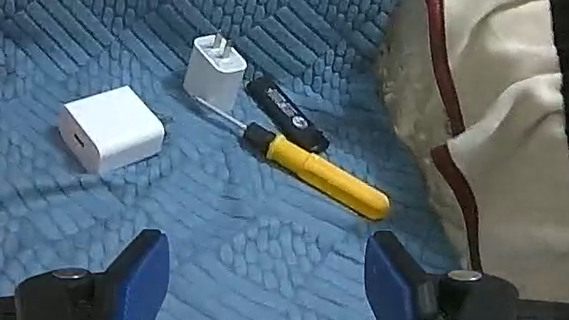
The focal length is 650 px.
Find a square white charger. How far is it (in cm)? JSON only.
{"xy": [110, 129], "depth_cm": 40.2}
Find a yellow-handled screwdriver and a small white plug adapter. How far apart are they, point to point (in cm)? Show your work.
Yellow-handled screwdriver: pixel (324, 173), depth ~ 44.7 cm
Small white plug adapter: pixel (214, 71), depth ~ 46.4 cm
Offset across the image ~ 10.6 cm
Depth offset = 46.4 - 44.7 = 1.7 cm
Distance = sqrt(offset across the image**2 + depth offset**2) = sqrt(10.6**2 + 1.7**2) = 10.7 cm
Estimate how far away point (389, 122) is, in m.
0.52
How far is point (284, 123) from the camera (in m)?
0.49
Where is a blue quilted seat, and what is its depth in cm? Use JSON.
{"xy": [269, 243], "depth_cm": 40.2}
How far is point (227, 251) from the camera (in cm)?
38.6
